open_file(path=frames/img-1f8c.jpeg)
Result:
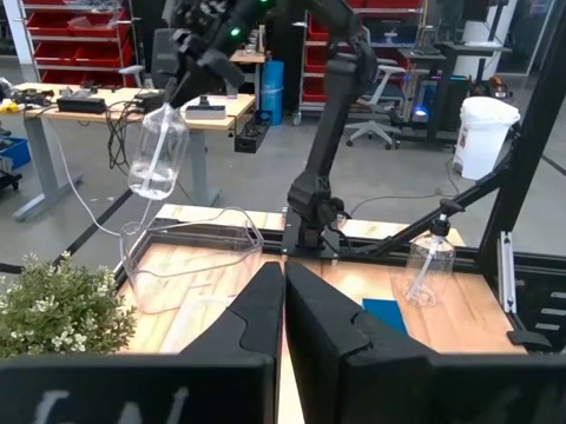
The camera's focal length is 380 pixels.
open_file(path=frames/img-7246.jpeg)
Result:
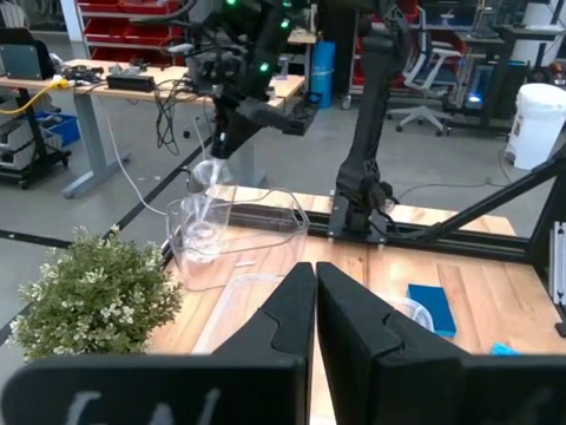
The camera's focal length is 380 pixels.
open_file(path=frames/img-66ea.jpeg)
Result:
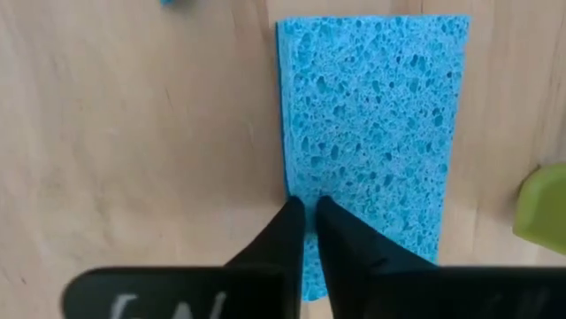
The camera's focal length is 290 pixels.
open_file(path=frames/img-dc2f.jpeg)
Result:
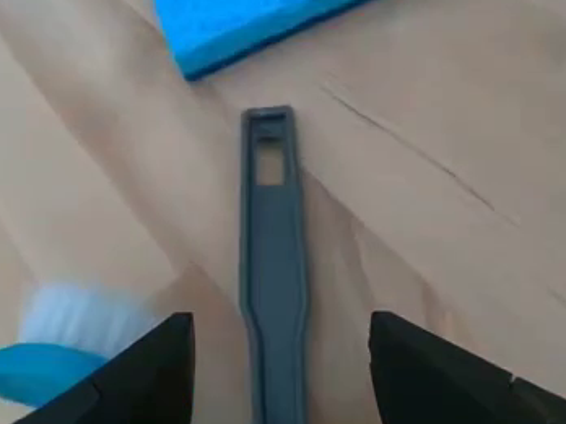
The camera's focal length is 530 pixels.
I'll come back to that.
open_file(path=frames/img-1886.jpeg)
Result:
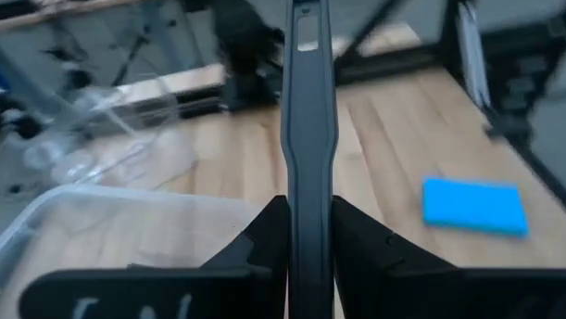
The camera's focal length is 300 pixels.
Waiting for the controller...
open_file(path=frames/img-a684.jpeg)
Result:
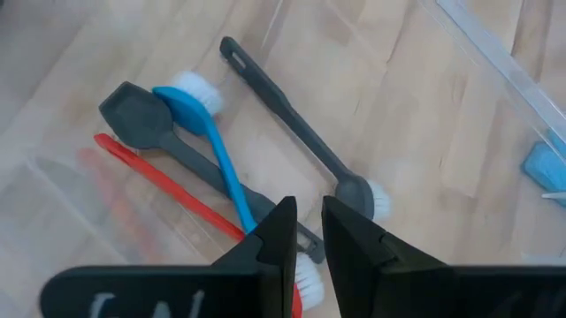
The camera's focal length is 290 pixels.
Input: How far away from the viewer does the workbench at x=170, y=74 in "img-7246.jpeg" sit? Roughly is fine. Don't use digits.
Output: two hundred thirty-three centimetres
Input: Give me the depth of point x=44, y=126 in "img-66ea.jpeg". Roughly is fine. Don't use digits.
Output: nine centimetres
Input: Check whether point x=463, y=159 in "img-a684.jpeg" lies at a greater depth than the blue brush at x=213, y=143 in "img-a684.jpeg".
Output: yes
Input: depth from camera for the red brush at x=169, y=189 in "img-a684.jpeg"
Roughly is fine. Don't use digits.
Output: twenty-one centimetres
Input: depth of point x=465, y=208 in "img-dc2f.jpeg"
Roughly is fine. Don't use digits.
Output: sixteen centimetres
